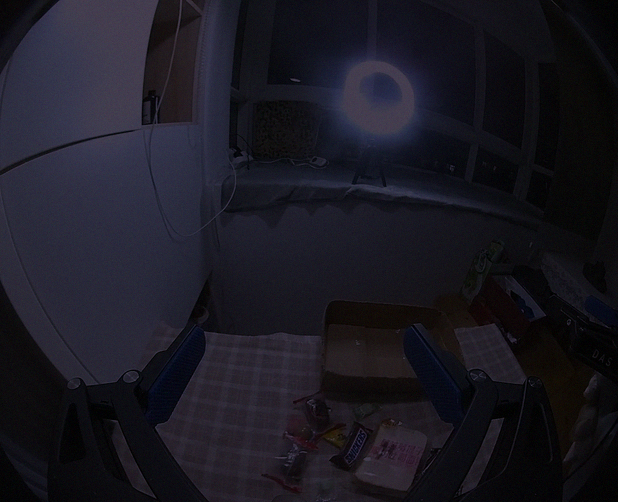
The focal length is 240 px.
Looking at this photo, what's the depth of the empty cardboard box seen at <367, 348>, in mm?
429
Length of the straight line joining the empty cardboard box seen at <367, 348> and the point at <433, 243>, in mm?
605
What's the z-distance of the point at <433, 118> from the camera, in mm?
1237
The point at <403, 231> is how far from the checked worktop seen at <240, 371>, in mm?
706
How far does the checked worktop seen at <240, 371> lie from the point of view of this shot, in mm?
372
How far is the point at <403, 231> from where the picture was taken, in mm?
809
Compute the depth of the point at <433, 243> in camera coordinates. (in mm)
837
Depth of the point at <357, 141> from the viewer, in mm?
1326
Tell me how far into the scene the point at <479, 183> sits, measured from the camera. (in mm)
1462
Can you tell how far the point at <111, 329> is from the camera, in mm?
276
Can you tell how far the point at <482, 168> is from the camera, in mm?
1400
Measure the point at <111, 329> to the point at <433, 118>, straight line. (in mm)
1861
